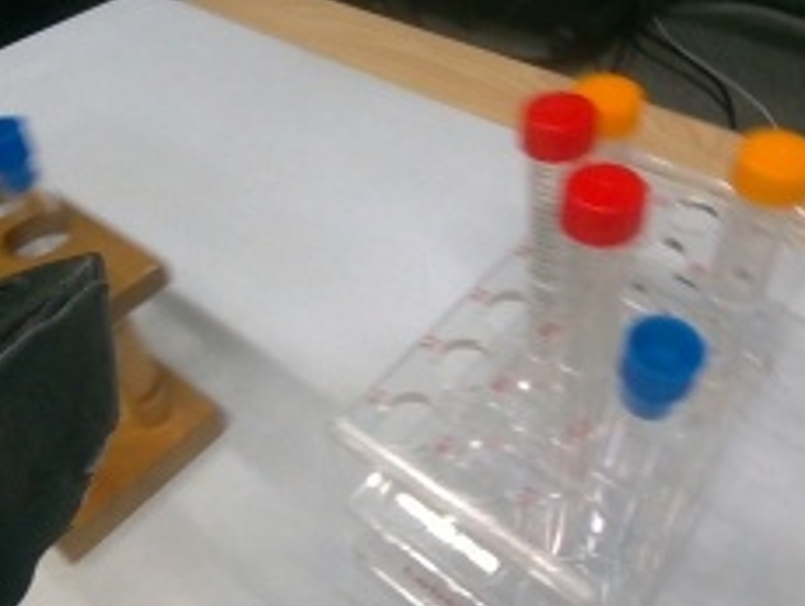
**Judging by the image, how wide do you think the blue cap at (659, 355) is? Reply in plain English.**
The blue cap at (659, 355) is approximately 0.6in in width.

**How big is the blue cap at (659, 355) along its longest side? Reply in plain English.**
The overall length of the blue cap at (659, 355) works out to 0.8in.

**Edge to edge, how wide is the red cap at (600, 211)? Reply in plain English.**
The width across the red cap at (600, 211) works out to 0.7in.

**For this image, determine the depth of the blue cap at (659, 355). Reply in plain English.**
Measured from the camera, the blue cap at (659, 355) is 6.1in away.

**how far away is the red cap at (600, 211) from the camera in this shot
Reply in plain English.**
The red cap at (600, 211) lies at roughly 6.8in from the camera.

